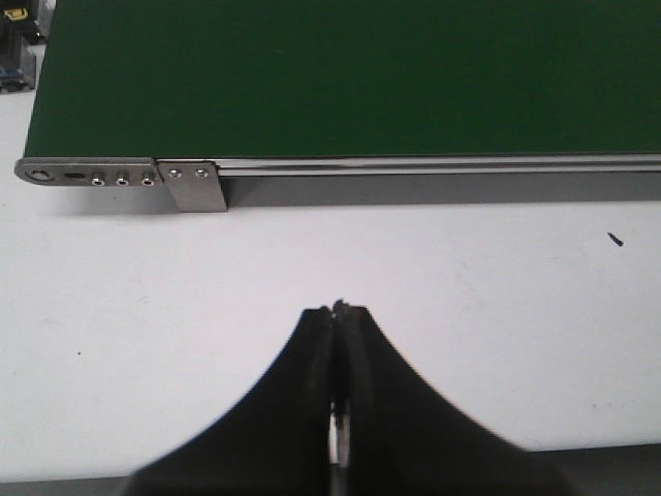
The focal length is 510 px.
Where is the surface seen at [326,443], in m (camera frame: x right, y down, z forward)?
(-0.001, 0.035, 0.082)

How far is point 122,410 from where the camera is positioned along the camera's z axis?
0.307 m

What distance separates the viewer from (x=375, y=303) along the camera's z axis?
342mm

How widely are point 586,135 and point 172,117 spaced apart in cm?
25.7

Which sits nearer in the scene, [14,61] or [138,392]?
[138,392]

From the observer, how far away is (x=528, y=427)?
0.317 meters

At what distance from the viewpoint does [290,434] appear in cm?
6.7

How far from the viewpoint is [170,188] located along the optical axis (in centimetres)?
32.4

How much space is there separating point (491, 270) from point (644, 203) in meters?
0.136

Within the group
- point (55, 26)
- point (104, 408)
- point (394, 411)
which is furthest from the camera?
point (55, 26)

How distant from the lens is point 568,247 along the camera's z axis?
1.199 feet

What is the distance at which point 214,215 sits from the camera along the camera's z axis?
1.180 ft

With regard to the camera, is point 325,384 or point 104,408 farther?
point 104,408

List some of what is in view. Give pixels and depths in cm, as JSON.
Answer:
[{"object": "white desk", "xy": [154, 279], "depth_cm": 33.9}, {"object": "green conveyor belt", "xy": [341, 78], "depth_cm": 32.8}]

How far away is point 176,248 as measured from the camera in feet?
1.143

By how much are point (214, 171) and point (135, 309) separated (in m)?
0.107

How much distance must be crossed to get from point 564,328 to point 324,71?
23.3 centimetres

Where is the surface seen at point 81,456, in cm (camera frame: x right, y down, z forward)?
(-14.5, 13.4, 29.6)
